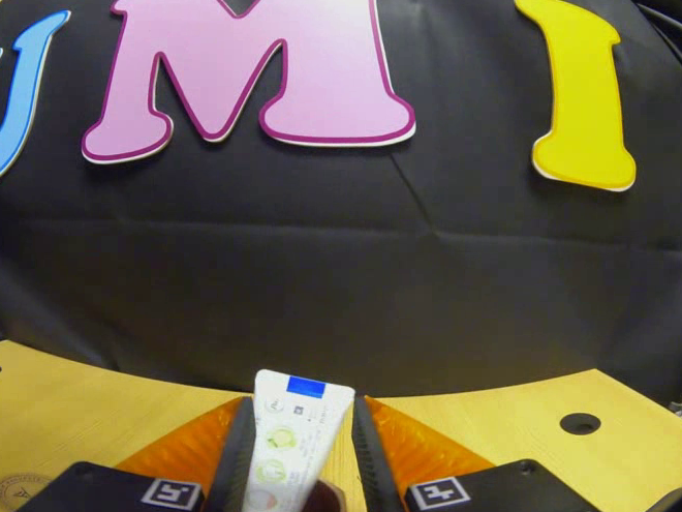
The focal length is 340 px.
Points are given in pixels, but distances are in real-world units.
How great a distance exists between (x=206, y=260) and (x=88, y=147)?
215mm

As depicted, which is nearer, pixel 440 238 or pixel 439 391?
pixel 440 238

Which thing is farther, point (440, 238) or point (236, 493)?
point (440, 238)

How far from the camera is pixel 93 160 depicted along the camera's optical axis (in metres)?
0.287

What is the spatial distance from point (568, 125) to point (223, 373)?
0.557 meters

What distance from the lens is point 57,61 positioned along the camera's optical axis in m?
0.244

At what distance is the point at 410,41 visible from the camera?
28.3 cm

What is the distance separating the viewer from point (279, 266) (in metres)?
0.342

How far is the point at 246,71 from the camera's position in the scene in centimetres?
28.1

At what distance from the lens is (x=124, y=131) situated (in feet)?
0.930

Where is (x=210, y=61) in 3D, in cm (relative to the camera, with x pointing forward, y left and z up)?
(27.3, 13.0, 23.4)

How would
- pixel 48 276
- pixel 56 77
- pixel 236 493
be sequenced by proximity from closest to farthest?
pixel 236 493
pixel 56 77
pixel 48 276

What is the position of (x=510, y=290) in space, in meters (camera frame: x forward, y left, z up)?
(0.352, -0.200, -0.045)

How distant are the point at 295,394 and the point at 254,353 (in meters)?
0.245

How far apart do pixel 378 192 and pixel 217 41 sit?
0.257 m

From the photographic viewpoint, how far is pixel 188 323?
36.3 centimetres

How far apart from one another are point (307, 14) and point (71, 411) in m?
0.602

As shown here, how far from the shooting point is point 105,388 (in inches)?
13.65

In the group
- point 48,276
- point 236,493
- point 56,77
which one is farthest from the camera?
point 48,276

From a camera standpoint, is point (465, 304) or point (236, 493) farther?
point (465, 304)

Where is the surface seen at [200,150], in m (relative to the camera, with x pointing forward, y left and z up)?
(0.302, 0.141, 0.124)

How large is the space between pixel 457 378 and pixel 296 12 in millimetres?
526

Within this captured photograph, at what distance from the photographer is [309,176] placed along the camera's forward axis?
1.039 ft
